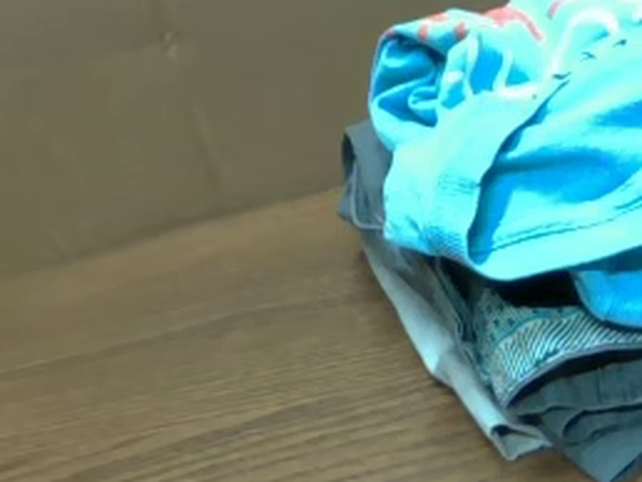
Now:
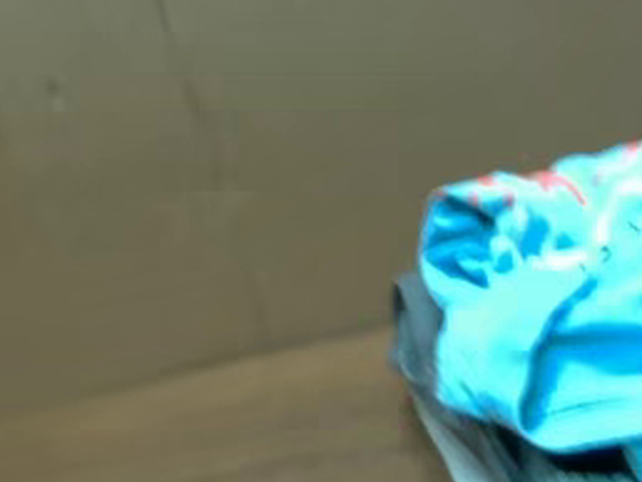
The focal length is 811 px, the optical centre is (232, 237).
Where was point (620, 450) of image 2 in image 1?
[569, 278]
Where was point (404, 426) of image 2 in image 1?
[356, 279]
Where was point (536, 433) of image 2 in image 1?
[483, 264]
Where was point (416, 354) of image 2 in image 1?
[366, 200]
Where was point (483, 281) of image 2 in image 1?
[434, 120]
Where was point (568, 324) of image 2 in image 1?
[519, 150]
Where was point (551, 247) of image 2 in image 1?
[503, 81]
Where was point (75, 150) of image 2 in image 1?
[7, 8]
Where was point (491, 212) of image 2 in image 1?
[441, 48]
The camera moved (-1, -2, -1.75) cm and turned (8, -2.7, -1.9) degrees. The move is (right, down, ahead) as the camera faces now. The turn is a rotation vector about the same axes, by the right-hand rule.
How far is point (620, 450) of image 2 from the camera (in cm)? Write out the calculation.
Match in image 1: (569, 278)
Lens distortion: small
With the camera's turn undone = (569, 278) rotated by (-8, 2.7, 1.9) degrees = (618, 408)
Disparity in y = 408 - 450 = -42 px
Pixels from centre = 408 - 237 = 171 px
Depth = (focal length · move down - pixels from centre · move ahead) / disparity = (811 · (-2) - 171 · (-1.75)) / (-42) = (-1622 - (-299.25)) / (-42) = -1322.75 / (-42) = 31.5 cm
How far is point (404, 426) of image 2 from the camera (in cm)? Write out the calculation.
Match in image 1: (356, 279)
Lens distortion: small
With the camera's turn undone = (356, 279) rotated by (-8, 2.7, 1.9) degrees = (395, 400)
Disparity in y = 400 - 426 = -26 px
Pixels from centre = 400 - 237 = 163 px
Depth = (focal length · move down - pixels from centre · move ahead) / disparity = (811 · (-2) - 163 · (-1.75)) / (-26) = (-1622 - (-285.25)) / (-26) = -1336.75 / (-26) = 51.4 cm
